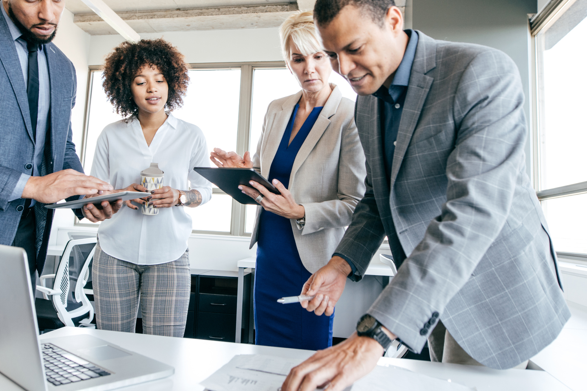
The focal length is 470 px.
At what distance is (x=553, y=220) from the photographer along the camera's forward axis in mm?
3929

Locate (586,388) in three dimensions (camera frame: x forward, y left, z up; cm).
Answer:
(103, -58, -39)

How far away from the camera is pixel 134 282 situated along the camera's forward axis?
177 centimetres

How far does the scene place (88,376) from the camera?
2.67 ft

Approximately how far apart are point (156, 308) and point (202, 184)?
0.62 m

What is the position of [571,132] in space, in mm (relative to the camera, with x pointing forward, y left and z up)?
(3580, -1989, 464)

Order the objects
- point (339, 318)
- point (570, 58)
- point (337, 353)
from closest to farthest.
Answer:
point (337, 353), point (570, 58), point (339, 318)

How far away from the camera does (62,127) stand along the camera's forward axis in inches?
52.5

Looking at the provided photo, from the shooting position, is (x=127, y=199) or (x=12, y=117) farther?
(x=127, y=199)

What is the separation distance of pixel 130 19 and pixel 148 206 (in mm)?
4447

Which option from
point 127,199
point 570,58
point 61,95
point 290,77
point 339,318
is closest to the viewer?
point 61,95

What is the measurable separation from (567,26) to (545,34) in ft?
1.33

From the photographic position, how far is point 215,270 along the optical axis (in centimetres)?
429

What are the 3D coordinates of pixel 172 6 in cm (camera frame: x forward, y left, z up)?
(525, 141, 222)

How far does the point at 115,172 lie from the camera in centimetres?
195

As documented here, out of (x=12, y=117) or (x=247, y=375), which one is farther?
(x=12, y=117)

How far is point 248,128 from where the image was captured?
5.58 meters

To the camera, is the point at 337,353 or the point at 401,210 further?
the point at 401,210

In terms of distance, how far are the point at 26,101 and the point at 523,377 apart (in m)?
1.32

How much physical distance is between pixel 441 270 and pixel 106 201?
104cm

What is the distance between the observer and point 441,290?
85 cm

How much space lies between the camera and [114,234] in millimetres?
1768

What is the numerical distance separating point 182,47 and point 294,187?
4.63 m
